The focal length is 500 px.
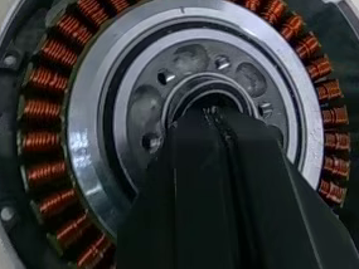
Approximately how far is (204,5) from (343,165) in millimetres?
49

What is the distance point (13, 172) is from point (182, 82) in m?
0.037

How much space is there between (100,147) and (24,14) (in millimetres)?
30

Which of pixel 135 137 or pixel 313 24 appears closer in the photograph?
pixel 135 137

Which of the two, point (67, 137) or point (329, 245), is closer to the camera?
point (329, 245)

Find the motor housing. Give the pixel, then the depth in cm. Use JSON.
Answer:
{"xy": [148, 107], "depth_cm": 9.9}

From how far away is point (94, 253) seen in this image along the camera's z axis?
9.5 centimetres

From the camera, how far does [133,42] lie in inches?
3.91

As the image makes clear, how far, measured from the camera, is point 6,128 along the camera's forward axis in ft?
0.299

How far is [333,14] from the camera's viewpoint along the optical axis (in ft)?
0.387

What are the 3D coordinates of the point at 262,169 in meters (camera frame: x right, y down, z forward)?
(0.011, 0.005, 0.069)

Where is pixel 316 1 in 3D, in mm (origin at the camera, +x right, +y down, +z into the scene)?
(33, -32, 118)

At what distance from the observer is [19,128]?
0.303 feet

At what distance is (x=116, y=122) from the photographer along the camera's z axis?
0.096 meters

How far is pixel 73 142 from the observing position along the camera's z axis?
9.4 cm

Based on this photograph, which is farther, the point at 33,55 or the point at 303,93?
the point at 303,93

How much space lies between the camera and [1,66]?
0.312 ft

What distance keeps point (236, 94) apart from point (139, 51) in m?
0.023
